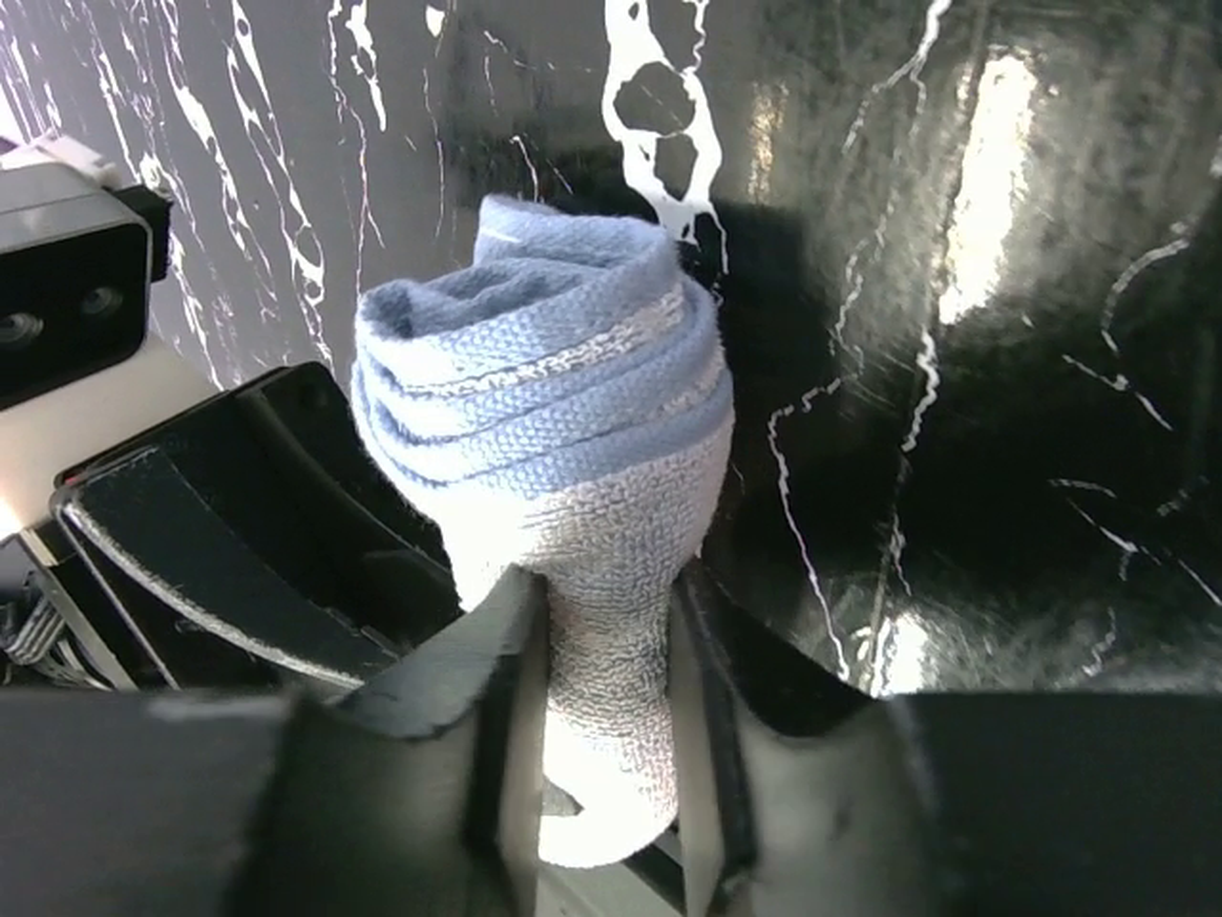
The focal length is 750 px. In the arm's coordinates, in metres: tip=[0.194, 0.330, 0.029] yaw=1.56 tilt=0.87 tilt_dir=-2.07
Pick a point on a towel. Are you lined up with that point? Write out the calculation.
Towel: at (545, 405)
Going straight down, the gripper lands at: (675, 526)
Offset right in the picture: about 0.013 m (as if seen from straight overhead; perspective puts the point's pixel left of the landing spot)
Offset up in the picture: about 0.046 m
Picture right, in the arm's axes = (cos(yaw), sin(yaw)) = (cos(1.56), sin(1.56)) = (0.011, 1.000)
Picture up, in the arm's axes = (-sin(yaw), cos(yaw)) = (-1.000, 0.011)
Move = offset right * picture right + offset up * picture up = 0.013 * (0.011, 1.000) + 0.046 * (-1.000, 0.011) = (-0.046, 0.014) m
Goal = tip + move = (0.194, 0.330) + (-0.046, 0.014) = (0.148, 0.344) m
Length of the move = sqrt((-0.046)^2 + 0.014^2) = 0.048 m
Lined up (within 0.02 m)? 0.048 >= 0.02, so no
